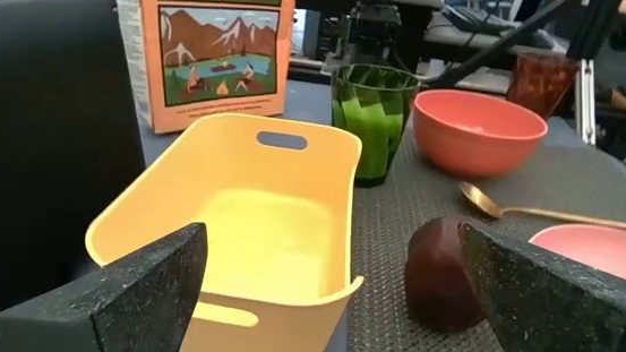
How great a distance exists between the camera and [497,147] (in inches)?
15.36

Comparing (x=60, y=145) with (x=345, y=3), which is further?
(x=345, y=3)

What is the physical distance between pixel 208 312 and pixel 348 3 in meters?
1.06

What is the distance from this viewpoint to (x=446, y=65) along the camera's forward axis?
1.00m

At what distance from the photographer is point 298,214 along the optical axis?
35.3cm

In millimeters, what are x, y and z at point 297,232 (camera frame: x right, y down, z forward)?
(-15, 51, 330)

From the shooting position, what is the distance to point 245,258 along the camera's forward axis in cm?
29.5

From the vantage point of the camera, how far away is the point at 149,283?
0.08 metres

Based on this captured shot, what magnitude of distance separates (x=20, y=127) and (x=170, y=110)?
0.26m

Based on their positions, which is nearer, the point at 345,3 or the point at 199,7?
the point at 199,7

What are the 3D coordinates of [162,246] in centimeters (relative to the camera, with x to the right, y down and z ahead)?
(-3.7, 1.7, 8.9)

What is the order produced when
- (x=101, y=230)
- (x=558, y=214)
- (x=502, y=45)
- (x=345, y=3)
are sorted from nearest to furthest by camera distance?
1. (x=101, y=230)
2. (x=558, y=214)
3. (x=502, y=45)
4. (x=345, y=3)

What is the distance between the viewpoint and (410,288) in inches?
9.52

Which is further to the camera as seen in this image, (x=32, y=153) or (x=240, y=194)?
(x=240, y=194)

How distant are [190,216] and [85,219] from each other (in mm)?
80

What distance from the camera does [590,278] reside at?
7.0cm

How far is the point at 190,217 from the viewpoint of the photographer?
315 millimetres

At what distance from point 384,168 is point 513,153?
14.0 cm

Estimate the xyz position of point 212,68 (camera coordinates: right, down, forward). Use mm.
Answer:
(-128, -136, 460)

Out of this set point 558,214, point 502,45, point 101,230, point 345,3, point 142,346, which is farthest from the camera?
point 345,3

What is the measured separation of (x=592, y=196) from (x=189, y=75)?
0.50 meters

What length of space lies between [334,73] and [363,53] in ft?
1.14

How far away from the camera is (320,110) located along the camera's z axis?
1.960 ft
